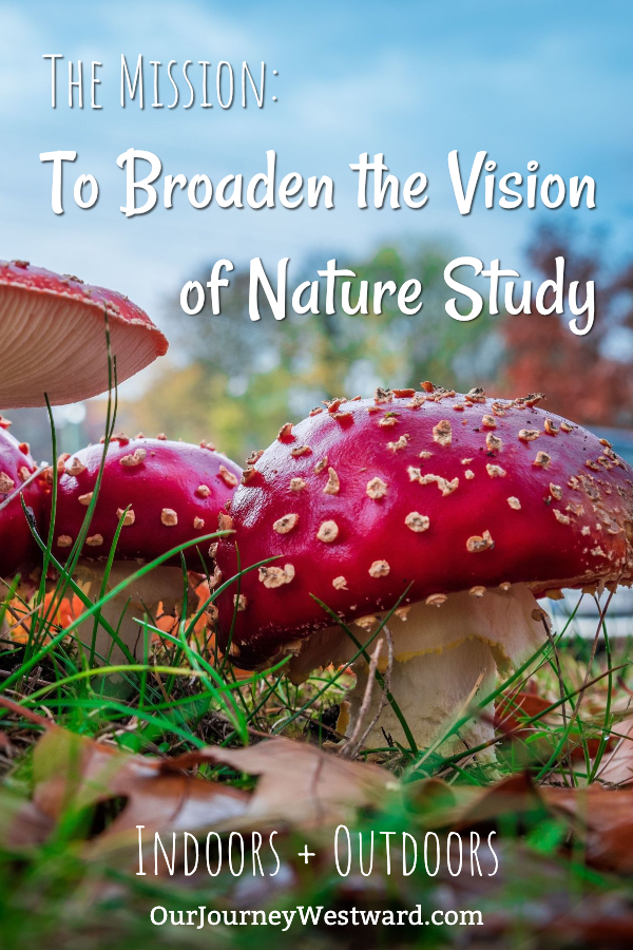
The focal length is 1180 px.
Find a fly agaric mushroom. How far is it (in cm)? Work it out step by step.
Location: (150, 521)
Opposite edges: (97, 652), (171, 441)
Apparent size = sqrt((171 - 97)^2 + (652 - 441)^2) = 224 px
Real size ≈ 8.9 cm
Distance from the camera = focal length * real size / apparent size = 1180 * 8.9 / 224 = 46.9 cm
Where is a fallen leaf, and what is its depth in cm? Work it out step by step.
Location: (299, 780)
Opposite edges: (164, 759), (398, 786)
Apparent size = sqrt((398 - 164)^2 + (786 - 759)^2) = 236 px
Real size ≈ 5.8 cm
Distance from the camera = focal length * real size / apparent size = 1180 * 5.8 / 236 = 29.0 cm
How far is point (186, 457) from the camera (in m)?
0.480
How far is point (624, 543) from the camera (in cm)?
39.3
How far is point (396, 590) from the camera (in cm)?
37.4
